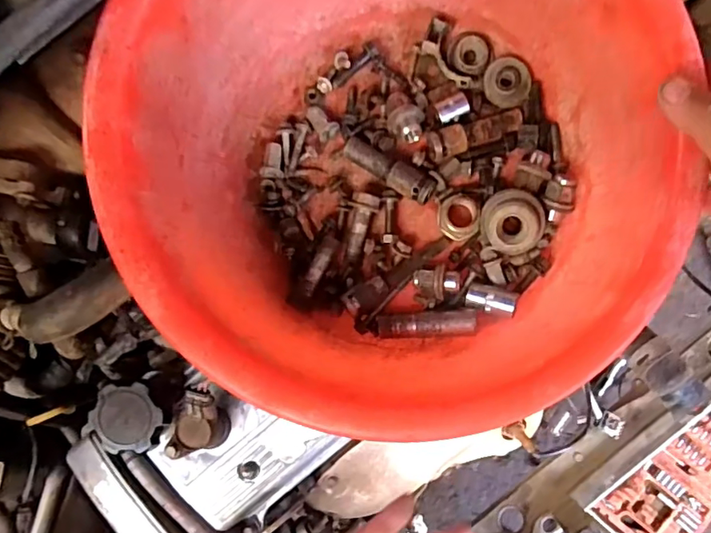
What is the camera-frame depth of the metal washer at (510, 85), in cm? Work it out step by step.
Edges: (507, 55), (507, 108)
Actual span parallel to the image plane ~ 4.2 cm
Span in the image = 108 - 55 = 53 px
Focal length ~ 540 px
Distance from the camera = focal length * actual span / span in the image = 540 * 4.2 / 53 = 42.8 cm
